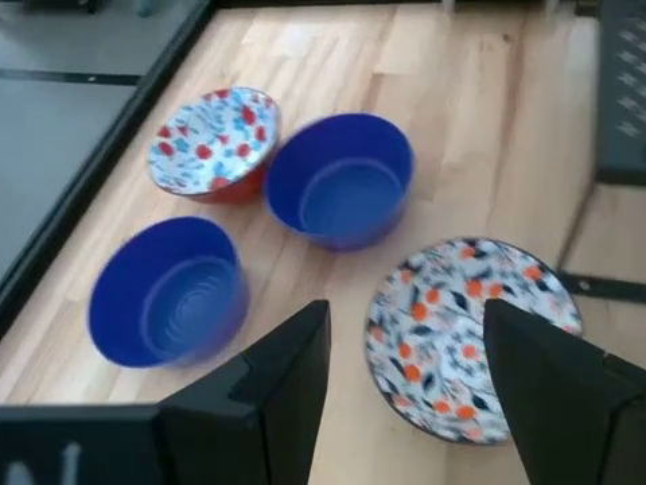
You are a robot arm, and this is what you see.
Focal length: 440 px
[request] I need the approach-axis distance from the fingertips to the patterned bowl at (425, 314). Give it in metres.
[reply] 0.165
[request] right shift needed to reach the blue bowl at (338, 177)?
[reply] No
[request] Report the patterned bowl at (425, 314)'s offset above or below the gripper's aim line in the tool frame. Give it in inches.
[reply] 3.5 down
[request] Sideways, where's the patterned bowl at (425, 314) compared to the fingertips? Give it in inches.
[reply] 1.0 to the right
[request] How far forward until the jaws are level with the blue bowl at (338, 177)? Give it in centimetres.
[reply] 29.1
